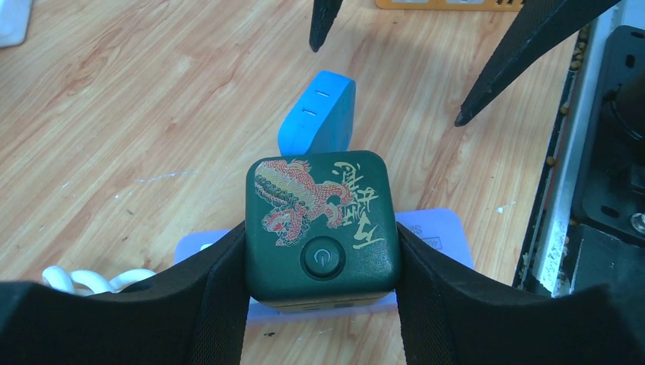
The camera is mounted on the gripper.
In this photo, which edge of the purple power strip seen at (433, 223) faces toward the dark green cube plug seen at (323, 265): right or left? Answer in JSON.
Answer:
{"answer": "left"}
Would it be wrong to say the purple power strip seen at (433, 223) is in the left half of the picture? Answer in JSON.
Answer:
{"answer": "yes"}
